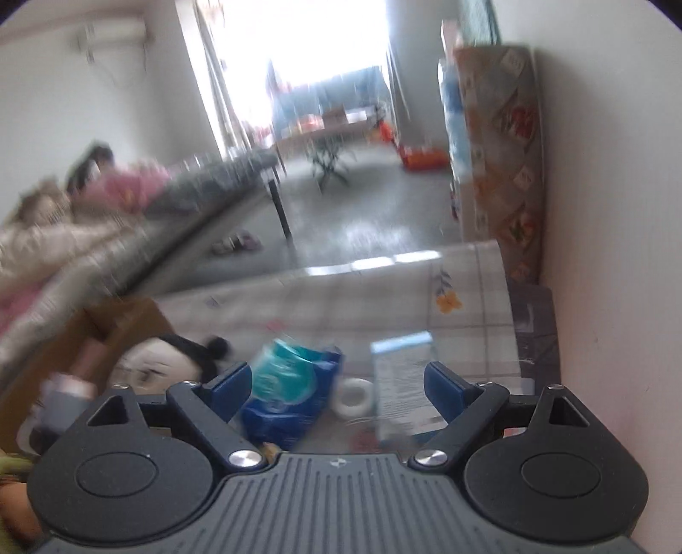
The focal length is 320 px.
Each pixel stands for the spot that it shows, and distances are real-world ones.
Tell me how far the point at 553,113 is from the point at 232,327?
0.764m

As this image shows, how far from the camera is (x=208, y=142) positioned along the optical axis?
2.788 meters

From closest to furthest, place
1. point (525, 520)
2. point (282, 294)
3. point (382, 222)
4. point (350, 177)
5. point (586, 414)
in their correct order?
point (525, 520) < point (586, 414) < point (282, 294) < point (382, 222) < point (350, 177)

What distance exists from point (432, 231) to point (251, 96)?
3.024 meters

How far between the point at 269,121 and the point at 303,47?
1.058 metres

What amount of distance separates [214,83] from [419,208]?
2637 millimetres

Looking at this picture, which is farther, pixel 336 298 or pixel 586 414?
pixel 336 298

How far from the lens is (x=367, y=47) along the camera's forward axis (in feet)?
9.062

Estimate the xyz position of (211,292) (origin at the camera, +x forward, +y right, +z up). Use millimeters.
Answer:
(589, -252, -5)

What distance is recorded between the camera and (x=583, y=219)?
440mm

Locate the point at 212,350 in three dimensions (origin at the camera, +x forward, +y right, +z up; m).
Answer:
(0.334, -0.143, -0.068)

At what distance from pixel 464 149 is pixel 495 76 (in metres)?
0.372

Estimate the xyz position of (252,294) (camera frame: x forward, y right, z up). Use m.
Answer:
(0.537, -0.152, -0.008)

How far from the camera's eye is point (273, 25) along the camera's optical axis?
103.59 inches

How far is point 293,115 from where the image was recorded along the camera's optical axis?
355.1cm

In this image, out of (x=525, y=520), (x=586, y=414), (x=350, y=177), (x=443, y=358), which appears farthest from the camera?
(x=350, y=177)

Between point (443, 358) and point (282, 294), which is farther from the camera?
point (282, 294)

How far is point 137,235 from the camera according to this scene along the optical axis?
0.821 metres

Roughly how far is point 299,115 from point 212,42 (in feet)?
4.823

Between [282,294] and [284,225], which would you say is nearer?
[282,294]

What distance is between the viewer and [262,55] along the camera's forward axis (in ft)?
9.401

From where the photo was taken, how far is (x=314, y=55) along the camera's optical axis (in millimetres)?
2888

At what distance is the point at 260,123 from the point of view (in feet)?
11.064
